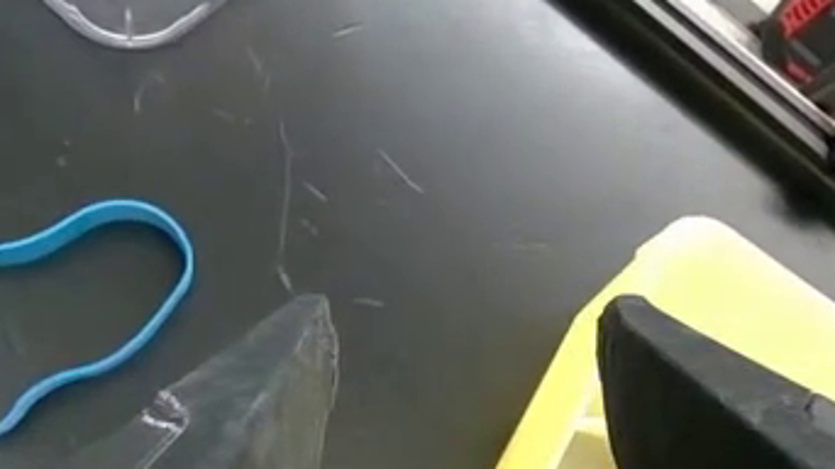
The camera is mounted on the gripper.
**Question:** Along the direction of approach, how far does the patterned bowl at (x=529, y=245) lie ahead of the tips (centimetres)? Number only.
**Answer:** no patterned bowl visible

